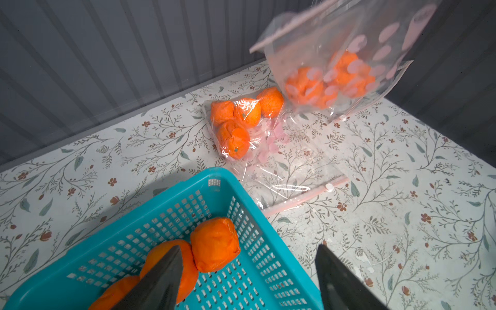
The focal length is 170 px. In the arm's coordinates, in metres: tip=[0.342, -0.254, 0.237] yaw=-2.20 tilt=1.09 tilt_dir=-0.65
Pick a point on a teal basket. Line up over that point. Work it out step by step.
Teal basket: at (264, 280)
Going straight down, the gripper lands at: (241, 275)
Error right in the image ≈ 0.035 m
Error up in the image ≈ -0.005 m
Image right, in the arm's axes = (cos(yaw), sin(yaw)) = (cos(-2.20), sin(-2.20)) = (-0.589, -0.808)
Image up, in the arm's axes = (-sin(yaw), cos(yaw)) = (0.808, -0.589)
Move = error right × image right + error up × image up = 0.035 × (-0.589, -0.808) + (-0.005) × (0.808, -0.589) = (-0.025, -0.025) m
Goal = tip + move = (0.342, -0.254) + (-0.025, -0.025) = (0.317, -0.279) m
Length of the move = √((-0.025)² + (-0.025)²) = 0.035 m
Lined up to begin with (within 0.02 m)? 0.035 ≥ 0.02, so no
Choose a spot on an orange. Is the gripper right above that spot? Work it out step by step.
Orange: at (214, 237)
Going straight down, the gripper lands at: (241, 275)
Error right in the image ≈ -0.038 m
Error up in the image ≈ 0.038 m
Image right, in the arm's axes = (cos(yaw), sin(yaw)) = (cos(-2.20), sin(-2.20)) = (-0.589, -0.808)
Image up, in the arm's axes = (-sin(yaw), cos(yaw)) = (0.808, -0.589)
Move = error right × image right + error up × image up = -0.038 × (-0.589, -0.808) + 0.038 × (0.808, -0.589) = (0.053, 0.008) m
Goal = tip + move = (0.342, -0.254) + (0.053, 0.008) = (0.395, -0.246) m
Length of the move = √(0.053² + 0.008²) = 0.054 m
Lined up (within 0.02 m)? 0.054 ≥ 0.02, so no
